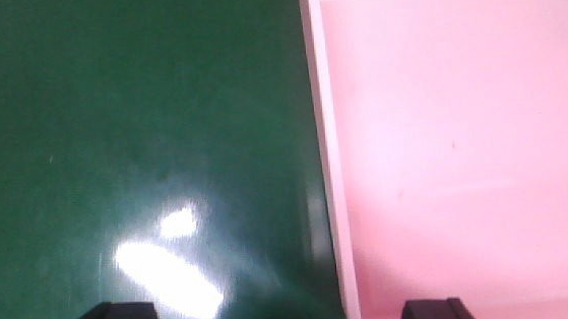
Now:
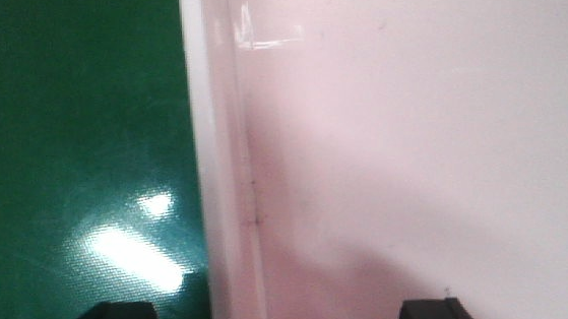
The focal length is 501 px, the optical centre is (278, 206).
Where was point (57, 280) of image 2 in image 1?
[184, 145]
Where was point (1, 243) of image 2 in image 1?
[145, 121]
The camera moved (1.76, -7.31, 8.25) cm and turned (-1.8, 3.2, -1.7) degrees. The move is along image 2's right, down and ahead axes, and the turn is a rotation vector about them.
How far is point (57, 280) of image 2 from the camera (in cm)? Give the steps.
Match in image 1: (184, 145)
Lens distortion: small
With the camera's turn undone = (184, 145) rotated by (1.8, -3.2, 1.7) degrees = (156, 125)
Shift in y = 125 - 280 = -155 px
Pixels from centre = 125 - 206 = -81 px
Depth = (focal length · move down - pixels from centre · move ahead) / shift = (501 · (-7.31) - (-81) · 8.25) / (-155) = (-3662.31 - (-668.25)) / (-155) = -2994.06 / (-155) = 19.3 cm
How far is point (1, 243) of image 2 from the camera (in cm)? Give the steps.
Match in image 1: (145, 121)
Lens distortion: small
With the camera's turn undone = (145, 121) rotated by (1.8, -3.2, 1.7) degrees = (117, 99)
Shift in y = 99 - 243 = -144 px
Pixels from centre = 99 - 206 = -107 px
Depth = (focal length · move down - pixels from centre · move ahead) / shift = (501 · (-7.31) - (-107) · 8.25) / (-144) = (-3662.31 - (-882.75)) / (-144) = -2779.56 / (-144) = 19.3 cm
